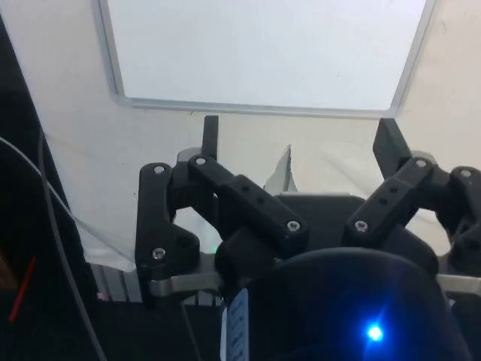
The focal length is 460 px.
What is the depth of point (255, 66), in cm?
58.9
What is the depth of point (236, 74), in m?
0.598
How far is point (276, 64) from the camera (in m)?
0.586
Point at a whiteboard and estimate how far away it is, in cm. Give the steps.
Pixel: (263, 53)
Endpoints: (117, 55), (407, 55)
Size in pixels = 407 - 117 = 290 px
Actual size: about 36.4 cm
Depth = focal length * actual size / size in pixels = 460 * 36.4 / 290 = 57.7 cm
